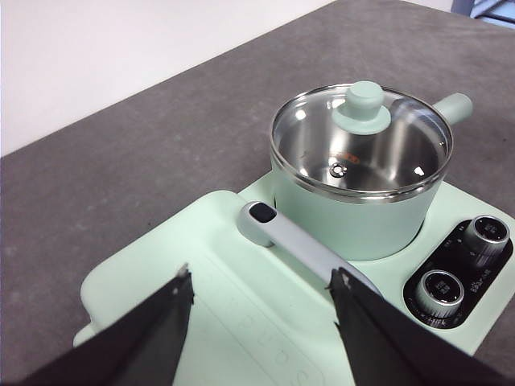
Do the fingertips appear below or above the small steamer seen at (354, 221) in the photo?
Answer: below
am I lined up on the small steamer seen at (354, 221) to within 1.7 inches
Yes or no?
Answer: no
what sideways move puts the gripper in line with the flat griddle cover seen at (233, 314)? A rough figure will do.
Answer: left 1 inch
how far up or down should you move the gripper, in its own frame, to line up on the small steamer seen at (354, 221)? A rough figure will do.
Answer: down 2 inches
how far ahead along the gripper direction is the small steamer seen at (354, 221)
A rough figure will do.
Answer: 6 inches
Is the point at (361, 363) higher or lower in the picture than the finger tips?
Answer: lower
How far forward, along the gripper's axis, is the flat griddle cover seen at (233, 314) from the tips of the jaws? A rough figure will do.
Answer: 5 inches
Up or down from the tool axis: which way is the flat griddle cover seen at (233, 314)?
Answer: down
